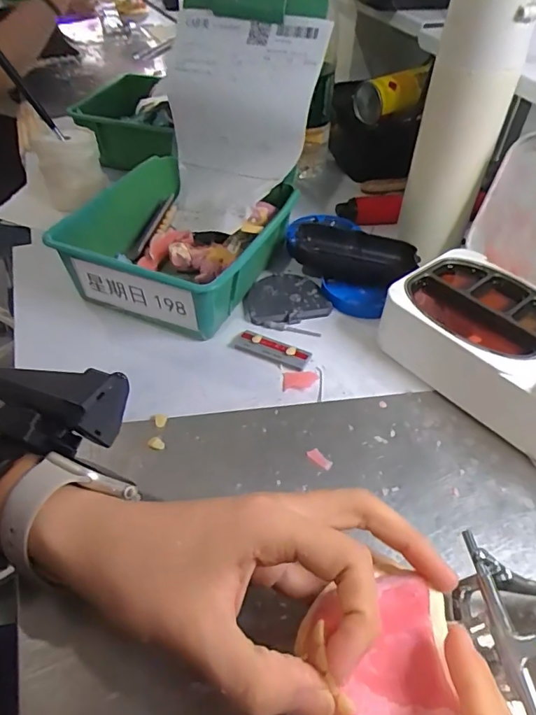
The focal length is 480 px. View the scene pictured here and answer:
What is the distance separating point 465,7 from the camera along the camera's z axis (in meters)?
0.339

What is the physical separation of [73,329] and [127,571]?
296 mm

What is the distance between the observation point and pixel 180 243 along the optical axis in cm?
43.5

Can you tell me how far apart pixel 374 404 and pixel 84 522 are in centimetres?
22.3

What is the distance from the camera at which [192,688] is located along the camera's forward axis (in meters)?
0.234

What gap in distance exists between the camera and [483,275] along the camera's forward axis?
1.288 feet

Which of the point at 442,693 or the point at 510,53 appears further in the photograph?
the point at 510,53

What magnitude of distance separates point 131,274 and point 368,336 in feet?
0.660

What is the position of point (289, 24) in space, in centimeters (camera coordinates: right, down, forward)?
(1.8, -28.5, 41.4)

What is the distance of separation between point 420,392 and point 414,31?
0.399 metres

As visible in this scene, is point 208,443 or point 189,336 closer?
point 208,443

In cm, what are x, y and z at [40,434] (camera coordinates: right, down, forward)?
(-11.7, 4.0, 24.9)

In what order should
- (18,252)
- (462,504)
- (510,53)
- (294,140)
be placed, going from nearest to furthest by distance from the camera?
(462,504)
(510,53)
(294,140)
(18,252)

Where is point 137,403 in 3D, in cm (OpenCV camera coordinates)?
(-9.6, 3.4, 35.5)

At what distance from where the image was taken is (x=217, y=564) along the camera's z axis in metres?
0.193

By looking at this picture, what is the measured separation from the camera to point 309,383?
37.5 centimetres

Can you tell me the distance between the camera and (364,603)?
184mm

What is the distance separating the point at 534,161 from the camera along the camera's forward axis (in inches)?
15.07

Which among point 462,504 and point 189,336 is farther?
point 189,336

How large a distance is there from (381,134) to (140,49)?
1.644 feet

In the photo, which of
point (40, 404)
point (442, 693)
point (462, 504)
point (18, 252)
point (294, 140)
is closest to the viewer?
point (442, 693)

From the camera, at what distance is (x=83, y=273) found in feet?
1.290

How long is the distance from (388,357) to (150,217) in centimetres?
27.8
